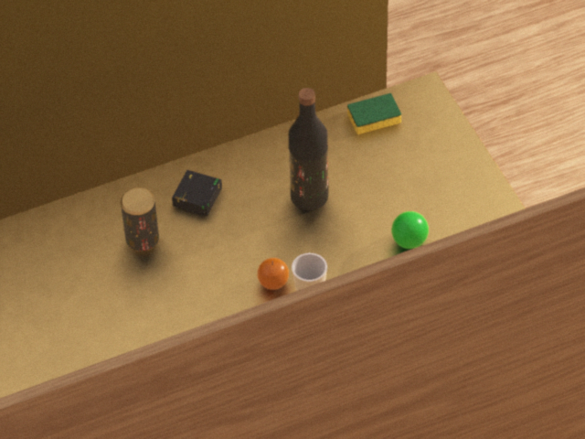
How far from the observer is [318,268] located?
3896 mm

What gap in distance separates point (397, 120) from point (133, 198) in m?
0.599

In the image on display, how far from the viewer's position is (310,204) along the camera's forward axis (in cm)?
406.5

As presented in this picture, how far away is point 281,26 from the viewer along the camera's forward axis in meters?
4.400

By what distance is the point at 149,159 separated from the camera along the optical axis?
14.911 ft

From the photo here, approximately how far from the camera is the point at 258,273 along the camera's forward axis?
3.938 m

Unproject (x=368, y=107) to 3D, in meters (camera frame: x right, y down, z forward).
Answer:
(0.156, -0.228, 4.207)

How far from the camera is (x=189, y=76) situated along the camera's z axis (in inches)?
173.16

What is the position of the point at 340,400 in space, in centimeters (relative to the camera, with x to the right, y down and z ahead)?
(8.3, 31.2, 356.9)

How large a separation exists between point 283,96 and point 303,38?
170 mm

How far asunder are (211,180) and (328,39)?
0.562 meters

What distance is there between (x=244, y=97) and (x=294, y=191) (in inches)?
20.71

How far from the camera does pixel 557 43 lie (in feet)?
17.404

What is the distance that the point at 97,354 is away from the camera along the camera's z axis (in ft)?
12.712

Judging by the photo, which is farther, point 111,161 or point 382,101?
point 111,161

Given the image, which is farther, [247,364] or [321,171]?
[321,171]

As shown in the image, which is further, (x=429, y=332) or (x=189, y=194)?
(x=189, y=194)
